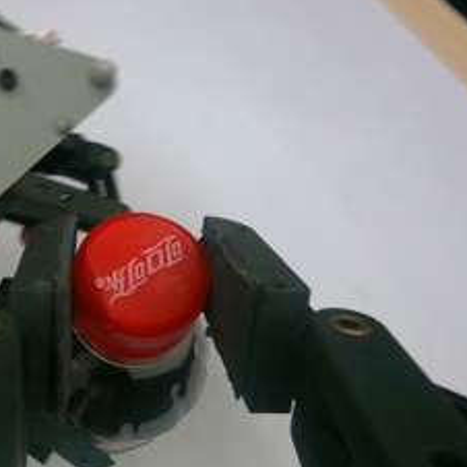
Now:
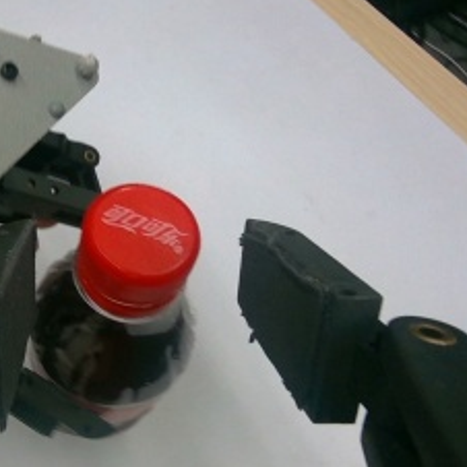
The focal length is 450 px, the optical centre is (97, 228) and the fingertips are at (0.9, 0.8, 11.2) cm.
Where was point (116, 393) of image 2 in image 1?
[116, 428]
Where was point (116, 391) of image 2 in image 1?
[116, 425]
